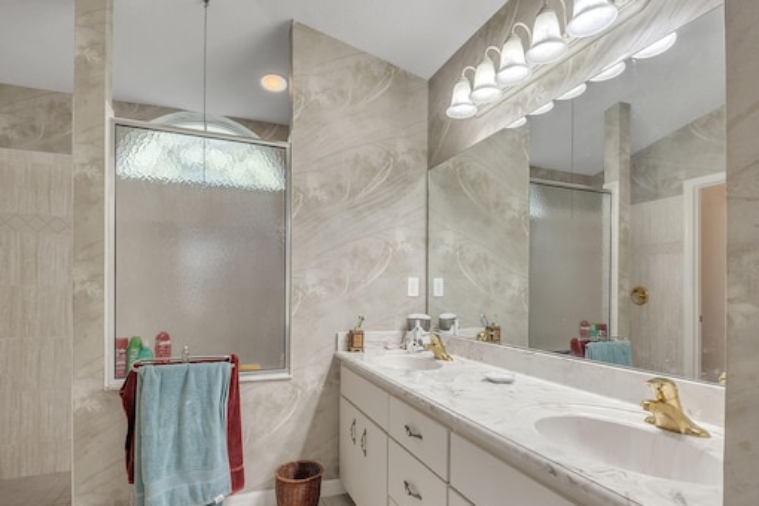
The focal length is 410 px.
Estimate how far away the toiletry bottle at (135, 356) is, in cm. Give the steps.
Edges: (136, 336), (126, 373)
Real size ≈ 18.5 cm
Apparent size = √((136 − 126)² + (373 − 336)²) = 38 px
Depth = focal length × real size / apparent size = 410 × 18.5 / 38 = 199.6 cm
